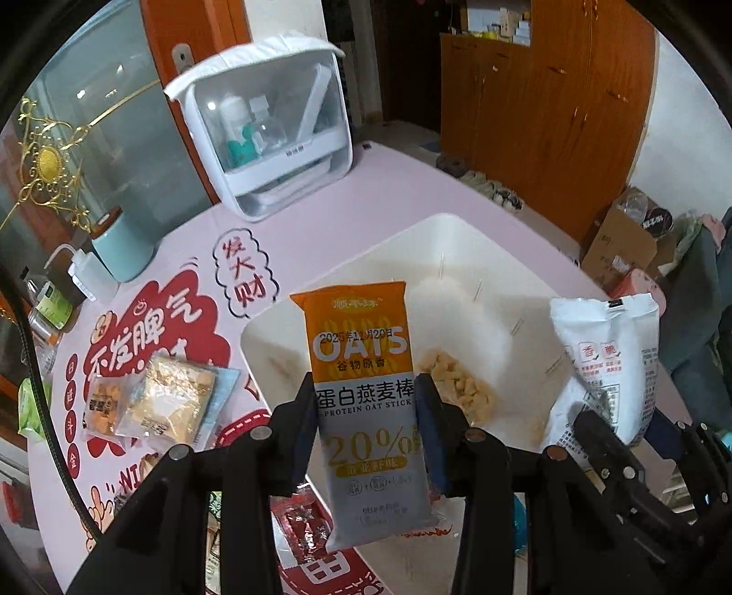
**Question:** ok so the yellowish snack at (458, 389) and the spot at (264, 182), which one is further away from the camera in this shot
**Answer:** The spot at (264, 182)

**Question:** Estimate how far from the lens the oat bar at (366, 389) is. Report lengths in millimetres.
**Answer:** Around 106 millimetres

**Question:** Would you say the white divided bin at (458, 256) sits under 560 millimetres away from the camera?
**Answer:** Yep

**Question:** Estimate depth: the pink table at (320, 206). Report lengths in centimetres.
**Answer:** Around 47 centimetres

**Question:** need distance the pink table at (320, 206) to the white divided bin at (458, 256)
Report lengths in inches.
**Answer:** Around 11 inches

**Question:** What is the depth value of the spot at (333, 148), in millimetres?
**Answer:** Around 442 millimetres

